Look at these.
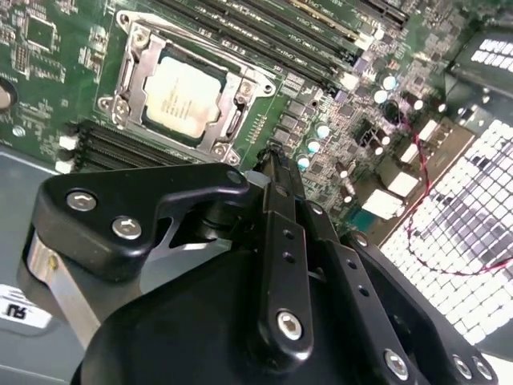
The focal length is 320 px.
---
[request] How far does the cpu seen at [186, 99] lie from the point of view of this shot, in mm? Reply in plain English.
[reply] From where the picture was taken, the cpu seen at [186, 99] is about 203 millimeters away.
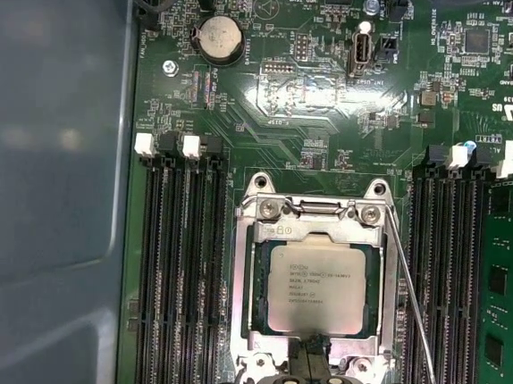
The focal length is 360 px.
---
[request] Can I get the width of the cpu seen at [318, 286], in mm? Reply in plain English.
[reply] In reality, the cpu seen at [318, 286] is 45 millimeters wide.
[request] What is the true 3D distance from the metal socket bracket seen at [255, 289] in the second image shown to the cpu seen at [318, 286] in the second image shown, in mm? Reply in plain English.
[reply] A straight line from the metal socket bracket seen at [255, 289] in the second image shown to the cpu seen at [318, 286] in the second image shown would be 30 millimeters long.
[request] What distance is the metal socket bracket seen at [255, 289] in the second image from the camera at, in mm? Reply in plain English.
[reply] From the lens, the metal socket bracket seen at [255, 289] in the second image is about 165 millimeters away.
